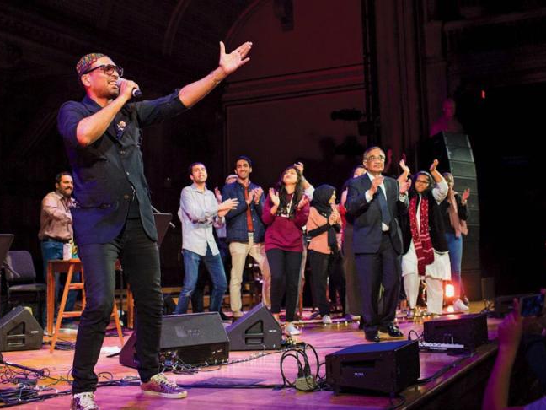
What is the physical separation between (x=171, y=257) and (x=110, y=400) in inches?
394

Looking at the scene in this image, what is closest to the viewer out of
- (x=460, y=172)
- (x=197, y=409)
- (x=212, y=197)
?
(x=197, y=409)

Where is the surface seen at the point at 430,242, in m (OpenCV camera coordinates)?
(1.74, 0.42, 7.38)

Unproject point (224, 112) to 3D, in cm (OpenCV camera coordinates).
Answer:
(-112, -213, 1523)

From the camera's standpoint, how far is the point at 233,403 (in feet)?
10.2

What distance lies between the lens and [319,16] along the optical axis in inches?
558

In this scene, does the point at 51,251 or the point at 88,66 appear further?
the point at 51,251

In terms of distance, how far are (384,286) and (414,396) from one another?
8.08 feet

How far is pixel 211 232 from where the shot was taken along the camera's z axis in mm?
7128

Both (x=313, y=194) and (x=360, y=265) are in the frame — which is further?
(x=313, y=194)

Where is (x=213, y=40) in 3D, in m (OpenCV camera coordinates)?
(-1.29, -3.56, 14.33)

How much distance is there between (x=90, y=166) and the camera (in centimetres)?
298

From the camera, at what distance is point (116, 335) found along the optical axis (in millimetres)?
6795

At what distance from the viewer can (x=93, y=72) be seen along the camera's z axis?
3146 millimetres

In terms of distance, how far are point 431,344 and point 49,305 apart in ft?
11.6

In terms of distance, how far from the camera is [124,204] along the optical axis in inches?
118

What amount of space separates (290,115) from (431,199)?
7.37 meters

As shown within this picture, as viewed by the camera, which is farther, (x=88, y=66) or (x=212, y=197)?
(x=212, y=197)

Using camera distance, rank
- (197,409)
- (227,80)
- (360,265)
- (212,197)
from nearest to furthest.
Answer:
(197,409)
(360,265)
(212,197)
(227,80)

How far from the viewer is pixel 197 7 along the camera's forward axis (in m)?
13.4

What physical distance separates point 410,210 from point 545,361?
434 centimetres

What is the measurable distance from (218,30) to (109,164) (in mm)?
12021

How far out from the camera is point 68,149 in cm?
301
